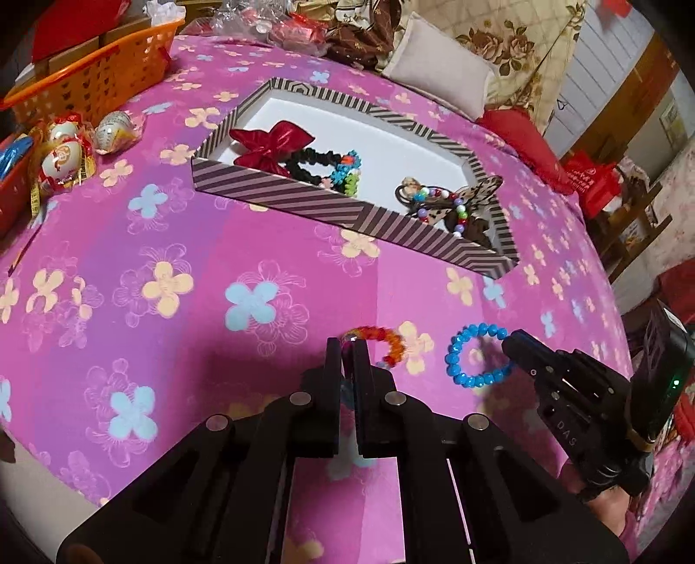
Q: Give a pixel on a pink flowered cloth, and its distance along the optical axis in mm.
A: x=173, y=242, 169mm
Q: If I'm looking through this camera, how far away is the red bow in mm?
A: approximately 224mm
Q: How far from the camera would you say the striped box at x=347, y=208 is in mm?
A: approximately 204mm
